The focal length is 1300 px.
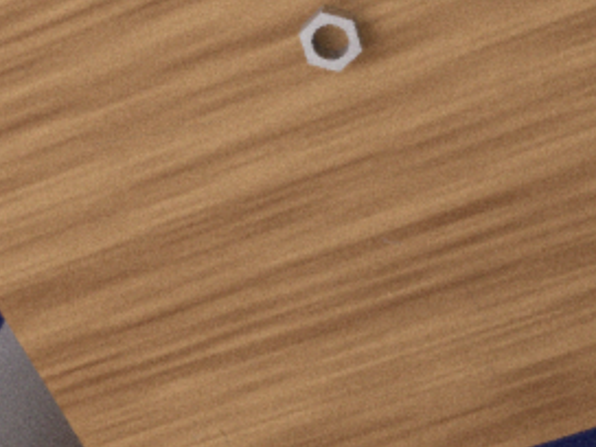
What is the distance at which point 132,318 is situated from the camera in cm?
25.9

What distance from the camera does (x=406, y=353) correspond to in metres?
0.257

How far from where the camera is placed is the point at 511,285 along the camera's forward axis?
24.7 cm

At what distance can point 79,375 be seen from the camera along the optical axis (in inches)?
10.50

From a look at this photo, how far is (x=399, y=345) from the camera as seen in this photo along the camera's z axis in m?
0.256

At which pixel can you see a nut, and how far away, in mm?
(327, 55), 226 mm
